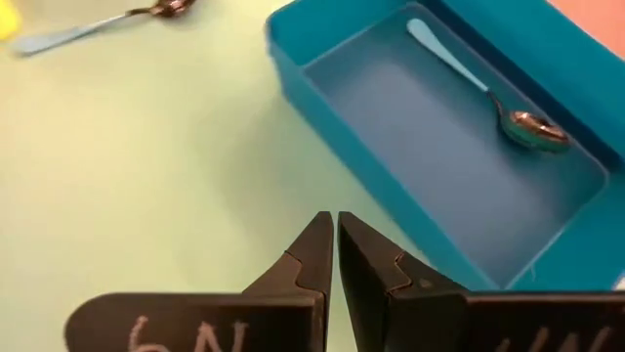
Question: Looking at this photo, what's the depth of the surface at [273, 157]? Report lengths in cm.
Answer: 25.2 cm

Question: What's the depth to the surface at [621, 283]? Report lengths in cm.
Answer: 17.5 cm

Question: how far apart the surface at [615, 258] and the surface at [621, 283]
Report lengths in cm.
Answer: 1.4 cm

Question: Range to the surface at [615, 258]? Report lengths in cm.
Answer: 18.2 cm

